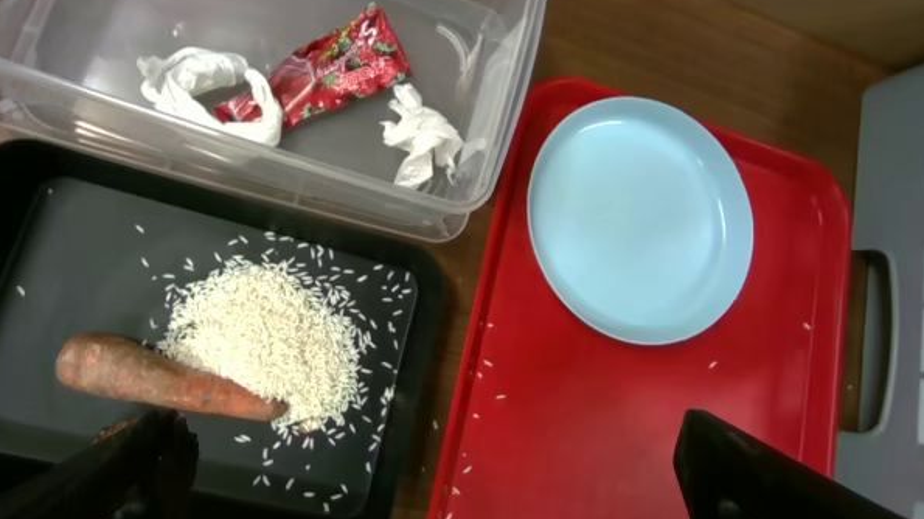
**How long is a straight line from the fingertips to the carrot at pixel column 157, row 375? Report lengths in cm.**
25.0cm

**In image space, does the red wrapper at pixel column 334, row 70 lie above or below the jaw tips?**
above

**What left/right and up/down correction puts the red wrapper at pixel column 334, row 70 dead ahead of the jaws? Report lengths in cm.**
6.9cm left; 3.6cm up

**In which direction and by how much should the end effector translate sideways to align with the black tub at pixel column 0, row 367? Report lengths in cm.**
25.5cm left

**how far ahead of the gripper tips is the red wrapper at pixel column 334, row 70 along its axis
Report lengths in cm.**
29.2cm

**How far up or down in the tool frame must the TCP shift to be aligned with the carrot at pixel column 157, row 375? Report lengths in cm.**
11.4cm down

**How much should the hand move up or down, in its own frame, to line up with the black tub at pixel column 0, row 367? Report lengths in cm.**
11.5cm down

